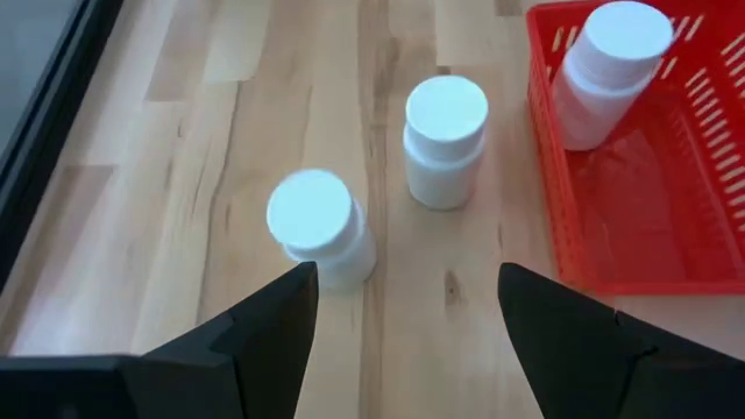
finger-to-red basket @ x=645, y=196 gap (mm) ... 175
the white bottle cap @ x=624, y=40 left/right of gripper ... right
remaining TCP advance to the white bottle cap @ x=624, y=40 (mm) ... 83
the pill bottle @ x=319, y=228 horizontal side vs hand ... left
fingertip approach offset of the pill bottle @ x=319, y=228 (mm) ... 41
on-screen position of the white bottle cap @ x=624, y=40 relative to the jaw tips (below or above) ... above
